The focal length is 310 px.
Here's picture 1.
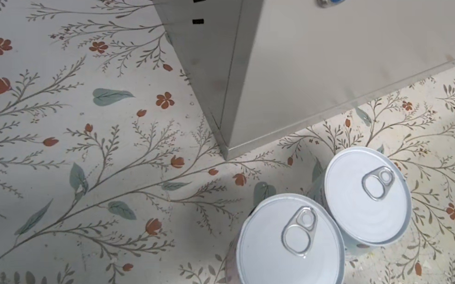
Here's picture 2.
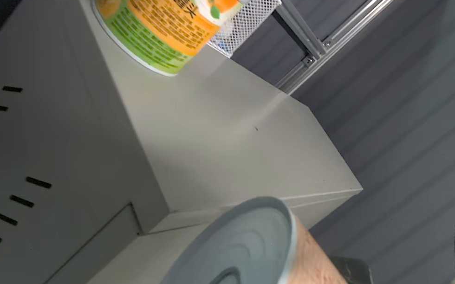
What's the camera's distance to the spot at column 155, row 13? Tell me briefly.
Depth: 216mm.
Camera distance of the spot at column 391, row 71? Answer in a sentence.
The camera is 682mm from the spot at column 391, row 71.
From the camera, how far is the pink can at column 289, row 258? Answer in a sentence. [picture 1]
I'd estimate 203mm.
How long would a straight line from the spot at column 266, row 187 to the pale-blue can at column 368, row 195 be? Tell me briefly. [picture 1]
Somewhere around 92mm.
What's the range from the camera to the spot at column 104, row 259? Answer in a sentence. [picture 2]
The spot at column 104, row 259 sits about 189mm away.
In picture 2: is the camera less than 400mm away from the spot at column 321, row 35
no
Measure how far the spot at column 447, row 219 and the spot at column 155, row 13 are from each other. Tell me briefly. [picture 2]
Around 673mm.
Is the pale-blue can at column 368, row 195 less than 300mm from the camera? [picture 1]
yes
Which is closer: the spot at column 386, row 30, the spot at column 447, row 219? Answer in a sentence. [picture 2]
I'd say the spot at column 447, row 219.
